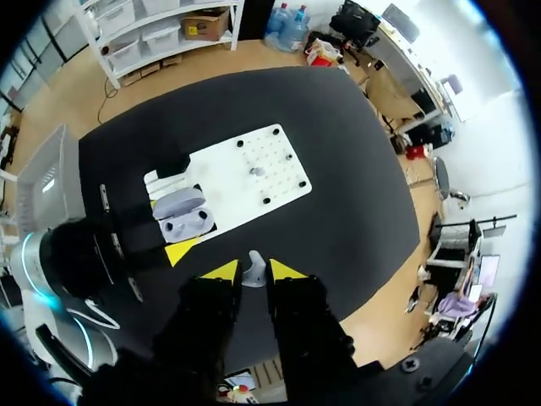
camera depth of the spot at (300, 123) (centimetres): 37.7
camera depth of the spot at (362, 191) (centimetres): 38.5
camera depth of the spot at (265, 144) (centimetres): 34.6
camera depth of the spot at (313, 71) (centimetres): 42.1
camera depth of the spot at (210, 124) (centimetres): 33.6
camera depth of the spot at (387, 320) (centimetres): 112.9
